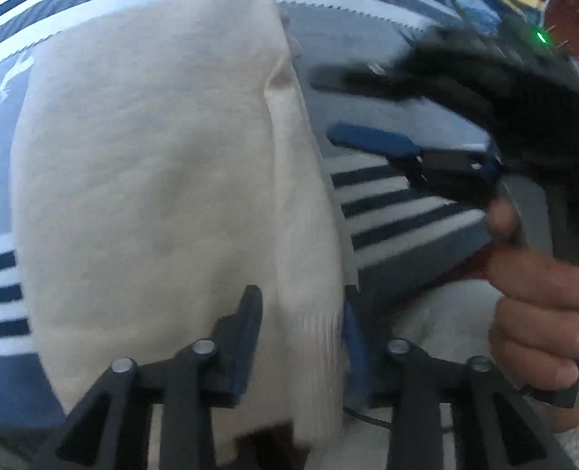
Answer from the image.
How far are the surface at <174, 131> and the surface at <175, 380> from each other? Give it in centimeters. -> 15.4 centimeters.
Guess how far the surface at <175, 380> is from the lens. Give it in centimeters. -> 6.5 centimeters.
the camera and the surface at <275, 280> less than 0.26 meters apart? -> Yes.
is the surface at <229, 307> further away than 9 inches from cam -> No.
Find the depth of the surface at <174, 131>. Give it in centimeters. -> 16.5 centimeters.
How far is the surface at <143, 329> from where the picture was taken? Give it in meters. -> 0.124 meters.
